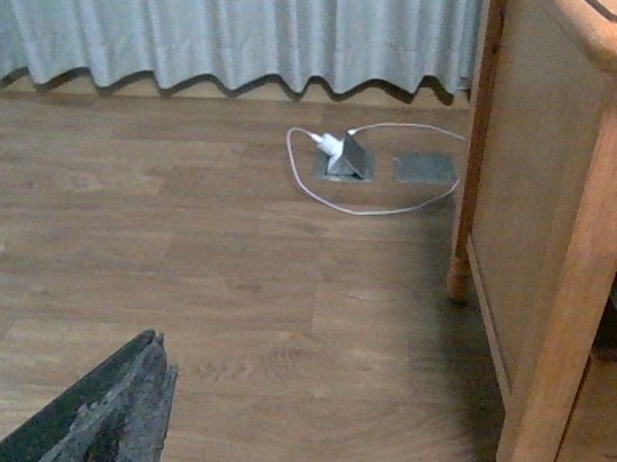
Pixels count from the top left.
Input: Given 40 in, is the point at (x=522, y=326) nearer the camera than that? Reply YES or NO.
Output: YES
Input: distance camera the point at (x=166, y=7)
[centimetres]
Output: 144.1 cm.
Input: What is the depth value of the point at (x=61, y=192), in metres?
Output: Maybe 1.183 m.
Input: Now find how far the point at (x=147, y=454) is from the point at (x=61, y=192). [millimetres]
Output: approx 1173 mm
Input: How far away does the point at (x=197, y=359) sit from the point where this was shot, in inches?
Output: Approximately 33.3 in.
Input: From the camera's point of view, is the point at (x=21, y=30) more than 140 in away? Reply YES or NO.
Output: NO
